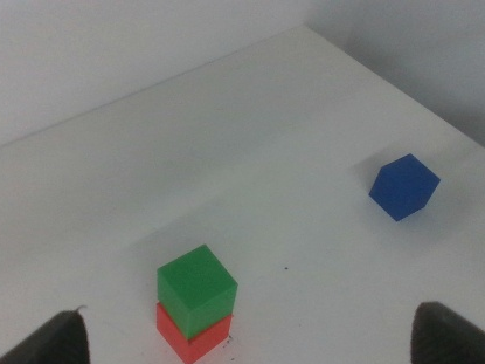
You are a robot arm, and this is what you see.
d(the red cube at (191, 350), the green cube at (198, 282)) - 8.2cm
greater camera distance (the blue cube at (404, 186), the green cube at (198, 282)) - The blue cube
